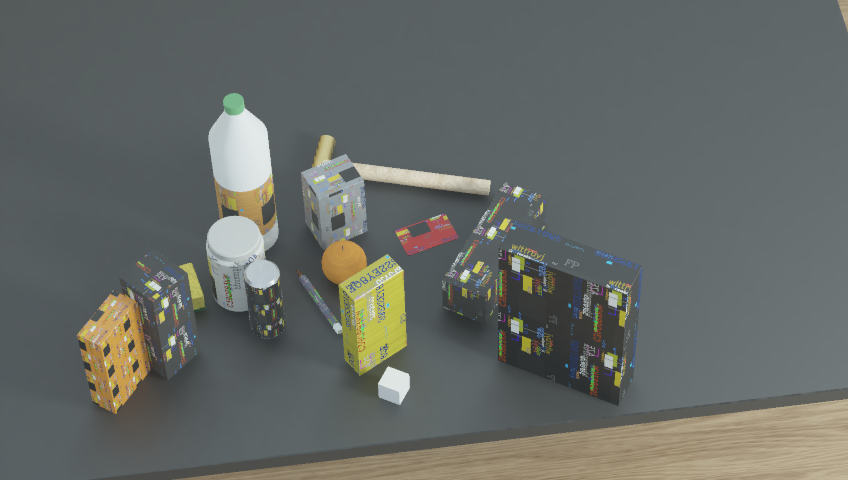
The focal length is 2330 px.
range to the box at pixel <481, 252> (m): 3.53
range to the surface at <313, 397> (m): 3.46
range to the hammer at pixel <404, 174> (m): 3.69
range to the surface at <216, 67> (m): 3.87
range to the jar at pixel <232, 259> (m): 3.46
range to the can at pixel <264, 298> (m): 3.44
